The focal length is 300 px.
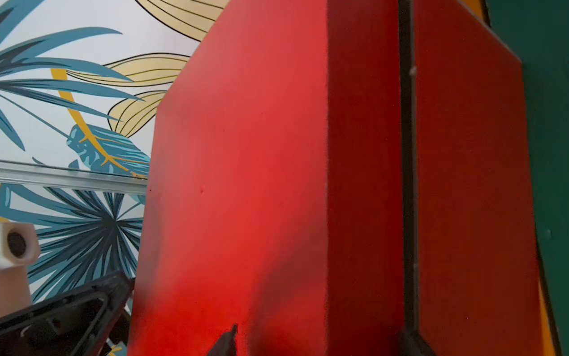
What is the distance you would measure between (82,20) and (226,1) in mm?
156

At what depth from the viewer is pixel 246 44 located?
0.139 m

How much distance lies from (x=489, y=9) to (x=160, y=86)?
0.397 meters

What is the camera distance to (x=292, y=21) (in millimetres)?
107

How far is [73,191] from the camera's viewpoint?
0.732 meters

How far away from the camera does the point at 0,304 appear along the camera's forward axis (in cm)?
23.4

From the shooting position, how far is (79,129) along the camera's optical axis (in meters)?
0.554

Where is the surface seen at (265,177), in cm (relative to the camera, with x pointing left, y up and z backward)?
(0.6, 0.0, -10.9)

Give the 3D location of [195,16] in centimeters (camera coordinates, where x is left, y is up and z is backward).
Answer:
(9.1, 15.7, -32.6)

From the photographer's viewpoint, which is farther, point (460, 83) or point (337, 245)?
point (460, 83)

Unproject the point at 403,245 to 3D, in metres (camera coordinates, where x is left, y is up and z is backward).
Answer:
(-0.040, -0.021, -0.096)

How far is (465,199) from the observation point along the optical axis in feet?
0.395

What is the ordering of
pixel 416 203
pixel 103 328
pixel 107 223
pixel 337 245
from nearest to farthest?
pixel 337 245, pixel 416 203, pixel 103 328, pixel 107 223

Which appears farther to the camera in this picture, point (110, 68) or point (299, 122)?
point (110, 68)

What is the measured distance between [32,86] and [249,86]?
0.456 metres

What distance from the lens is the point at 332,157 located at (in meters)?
0.084

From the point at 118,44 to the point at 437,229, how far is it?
1.283 feet

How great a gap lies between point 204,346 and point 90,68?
1.301 feet

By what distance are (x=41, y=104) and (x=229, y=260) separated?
0.506m

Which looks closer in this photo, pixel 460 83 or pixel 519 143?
pixel 460 83

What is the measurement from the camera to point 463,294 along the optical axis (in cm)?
11.3

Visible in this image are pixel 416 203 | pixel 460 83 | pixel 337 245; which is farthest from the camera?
pixel 460 83

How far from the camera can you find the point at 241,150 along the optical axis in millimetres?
129
